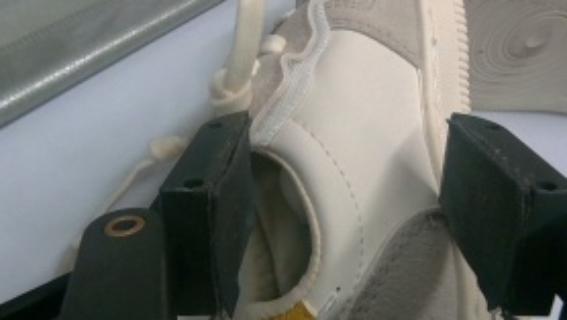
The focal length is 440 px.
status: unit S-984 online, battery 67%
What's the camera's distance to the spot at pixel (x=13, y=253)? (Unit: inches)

5.5 inches

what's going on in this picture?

two dark gripper jaws are positioned on either side of a white and grey shoe lying on a pale surface.

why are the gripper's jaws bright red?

they aren't red, they're a dark, nearly black colour.

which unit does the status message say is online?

S-984

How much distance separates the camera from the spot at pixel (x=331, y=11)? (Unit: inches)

5.5 inches

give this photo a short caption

gripper jaws around a sneaker

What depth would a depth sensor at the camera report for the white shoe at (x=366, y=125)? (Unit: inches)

4.7 inches

